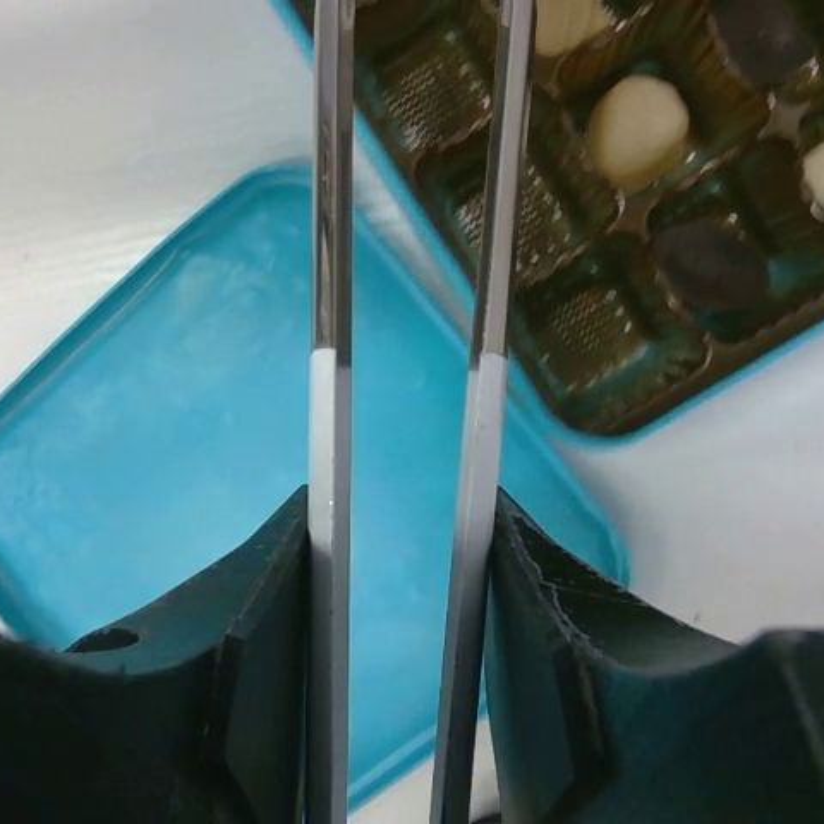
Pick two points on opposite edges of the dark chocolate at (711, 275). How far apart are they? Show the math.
True size ~ 2.3 cm
Opposite edges: (711, 224), (711, 309)
Size in pixels = 309 - 224 = 85 px
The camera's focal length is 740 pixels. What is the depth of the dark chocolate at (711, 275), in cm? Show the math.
Depth = focal length * true size / size in pixels = 740 * 2.3 / 85 = 20.0 cm
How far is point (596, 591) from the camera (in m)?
0.091
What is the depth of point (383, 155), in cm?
20.5
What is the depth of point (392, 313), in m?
0.240
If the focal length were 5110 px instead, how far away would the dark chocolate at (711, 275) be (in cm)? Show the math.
Depth = focal length * true size / size in pixels = 5110 * 2.3 / 85 = 138.3 cm
